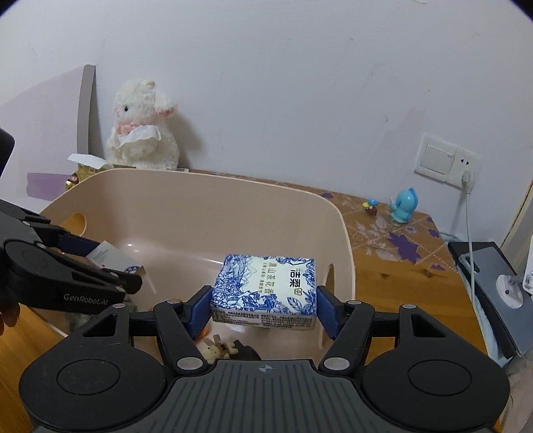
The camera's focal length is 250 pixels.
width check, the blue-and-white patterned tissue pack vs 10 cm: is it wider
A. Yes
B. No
B. No
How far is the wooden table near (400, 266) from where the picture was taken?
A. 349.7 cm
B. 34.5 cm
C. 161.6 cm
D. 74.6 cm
B. 34.5 cm
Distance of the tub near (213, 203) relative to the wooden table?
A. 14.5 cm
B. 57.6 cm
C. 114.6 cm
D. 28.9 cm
D. 28.9 cm
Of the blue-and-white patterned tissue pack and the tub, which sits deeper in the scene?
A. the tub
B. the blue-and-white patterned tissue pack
A. the tub
